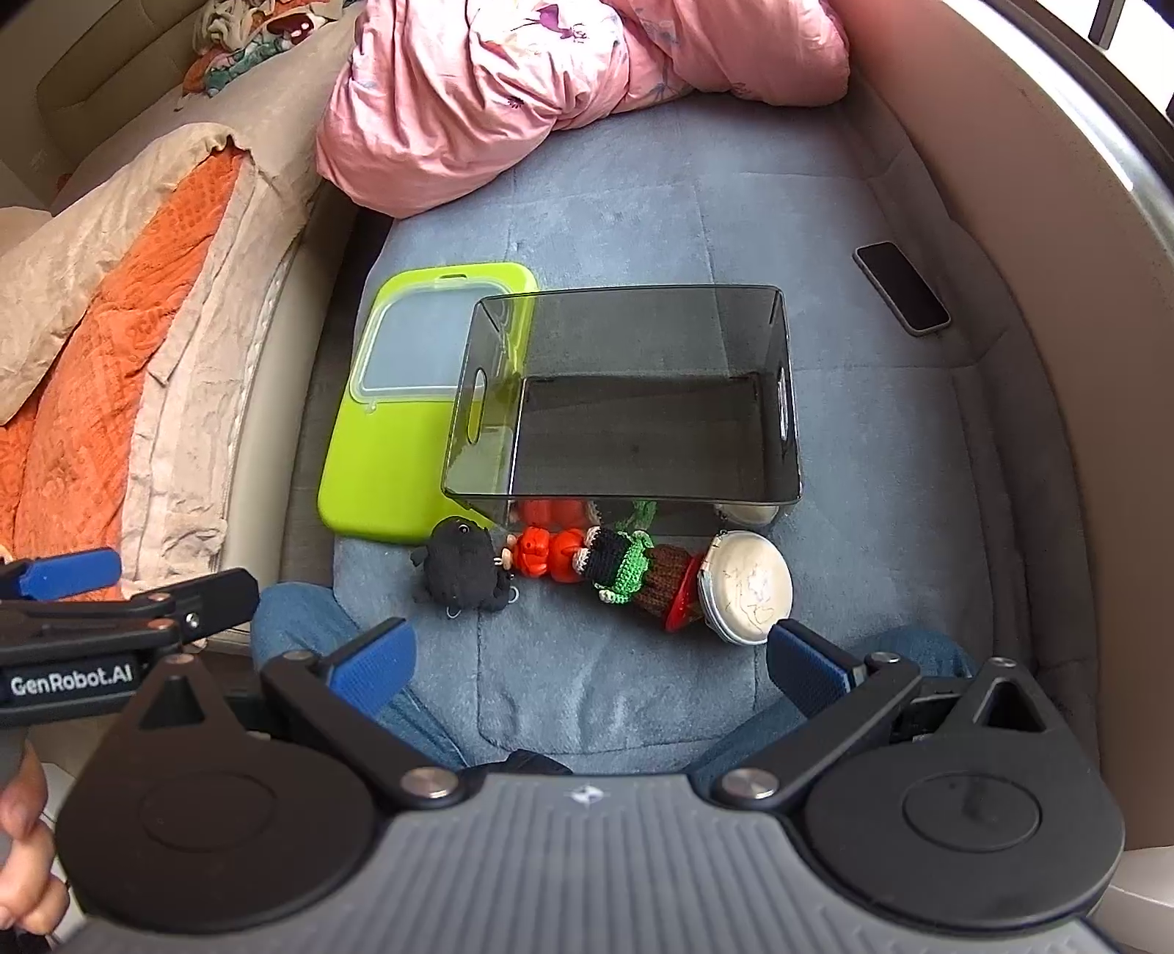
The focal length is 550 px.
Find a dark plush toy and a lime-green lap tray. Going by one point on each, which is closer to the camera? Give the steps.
Dark plush toy: pixel (467, 574), depth ≈ 50.5 cm
Lime-green lap tray: pixel (385, 459), depth ≈ 59.5 cm
Depths: 50.5 < 59.5
Closer: dark plush toy
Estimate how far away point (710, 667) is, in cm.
49.2
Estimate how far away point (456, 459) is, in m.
0.461
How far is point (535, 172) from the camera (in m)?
0.750
